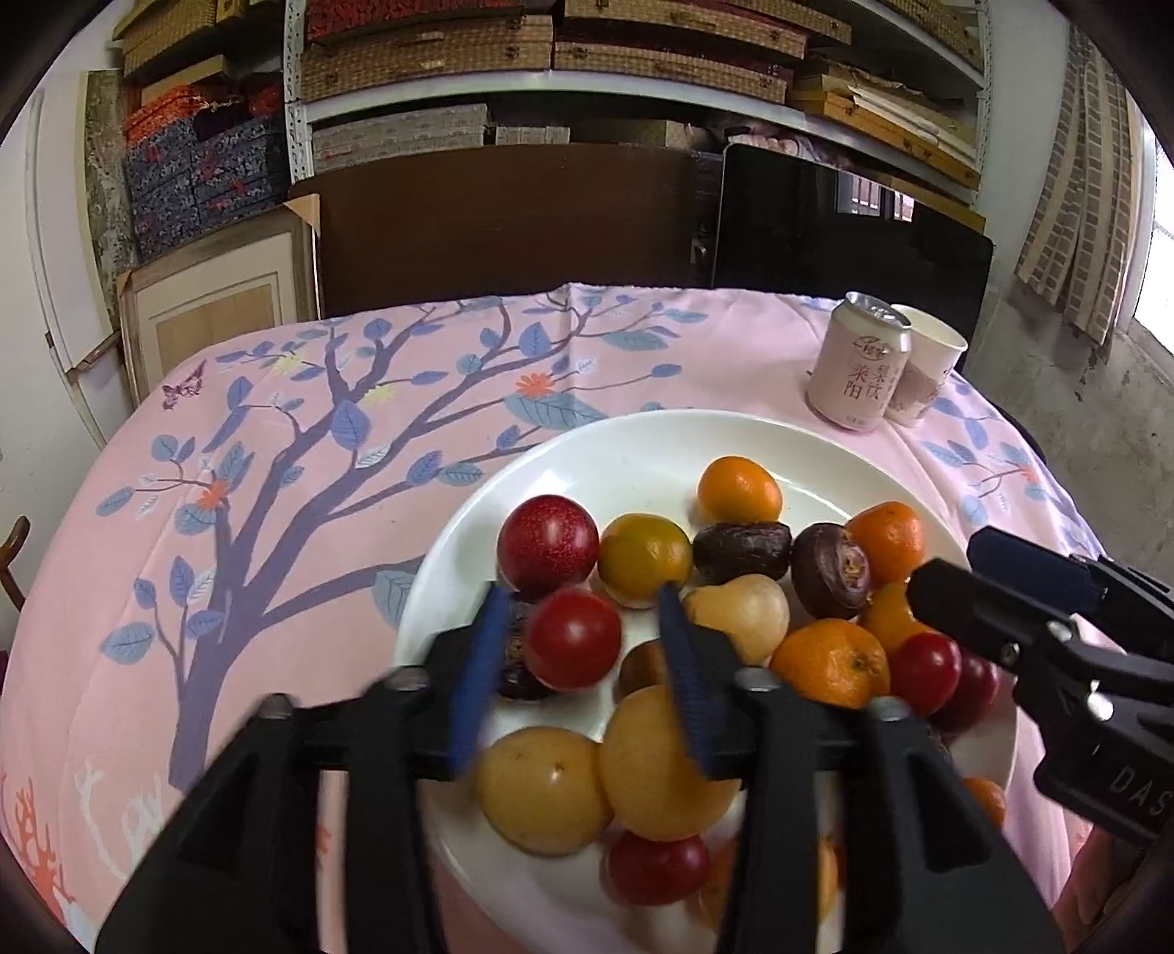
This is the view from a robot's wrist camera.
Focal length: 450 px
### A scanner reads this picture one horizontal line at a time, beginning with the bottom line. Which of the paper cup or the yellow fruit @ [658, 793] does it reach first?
the yellow fruit

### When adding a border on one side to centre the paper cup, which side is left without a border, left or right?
left

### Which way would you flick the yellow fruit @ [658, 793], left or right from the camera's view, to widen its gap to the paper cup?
left

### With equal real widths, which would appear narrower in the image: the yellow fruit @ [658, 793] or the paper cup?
the paper cup

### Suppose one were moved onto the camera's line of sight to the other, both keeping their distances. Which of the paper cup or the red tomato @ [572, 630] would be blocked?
the paper cup

